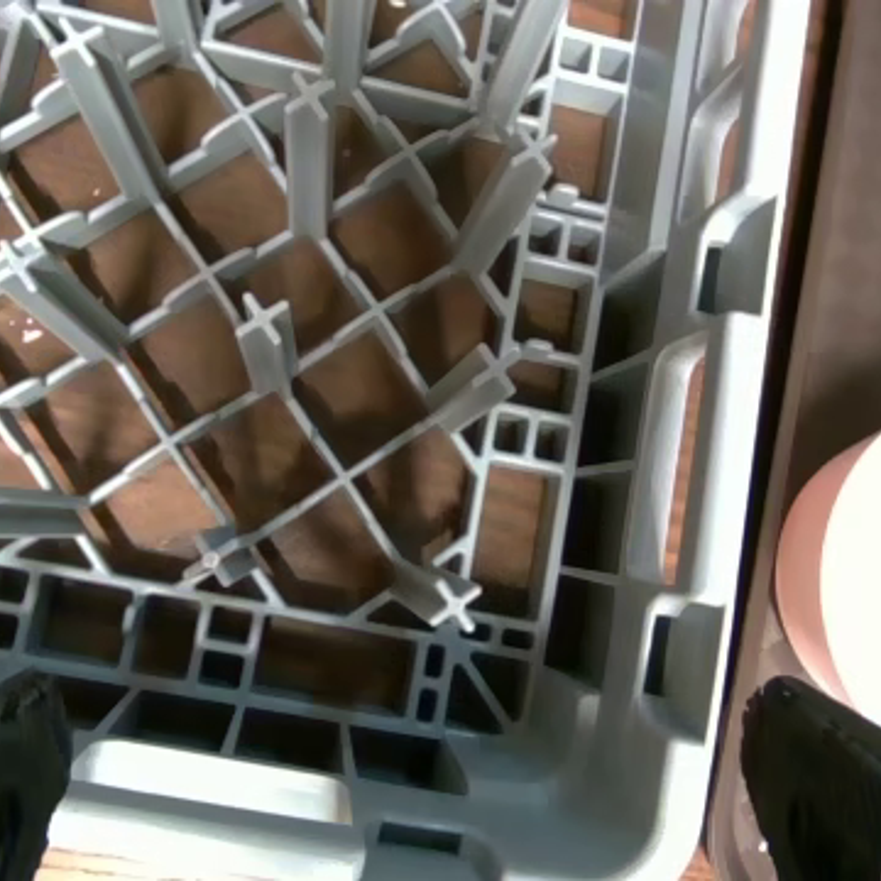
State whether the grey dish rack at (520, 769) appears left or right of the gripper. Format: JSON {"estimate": "right"}
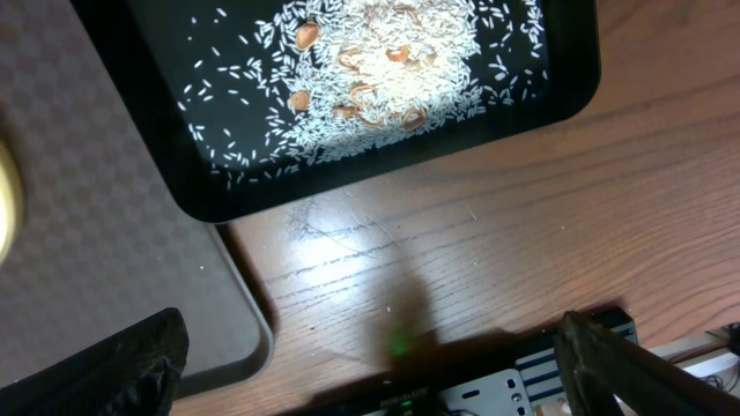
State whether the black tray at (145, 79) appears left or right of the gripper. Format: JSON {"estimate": "left"}
